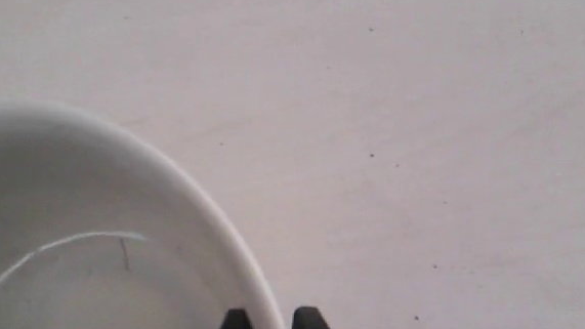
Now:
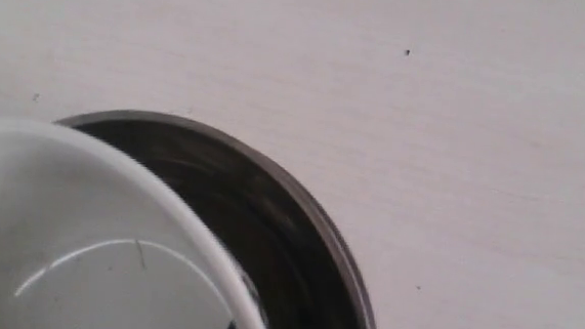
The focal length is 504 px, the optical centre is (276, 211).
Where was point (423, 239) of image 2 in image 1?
out of view
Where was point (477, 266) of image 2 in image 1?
out of view
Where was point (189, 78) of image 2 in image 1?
out of view
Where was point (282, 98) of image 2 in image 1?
out of view
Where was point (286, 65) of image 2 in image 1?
out of view
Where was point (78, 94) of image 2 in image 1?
out of view
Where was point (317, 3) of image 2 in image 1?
out of view
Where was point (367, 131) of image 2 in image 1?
out of view
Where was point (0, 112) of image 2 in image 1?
out of view
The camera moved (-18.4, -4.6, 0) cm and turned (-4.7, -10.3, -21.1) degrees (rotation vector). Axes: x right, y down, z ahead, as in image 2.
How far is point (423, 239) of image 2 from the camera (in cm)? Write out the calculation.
In image 1: out of view, so can't triangulate
Depth by eye ≈ 19.4 cm
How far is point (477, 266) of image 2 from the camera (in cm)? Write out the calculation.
In image 1: out of view, so can't triangulate
Depth by eye ≈ 18.9 cm
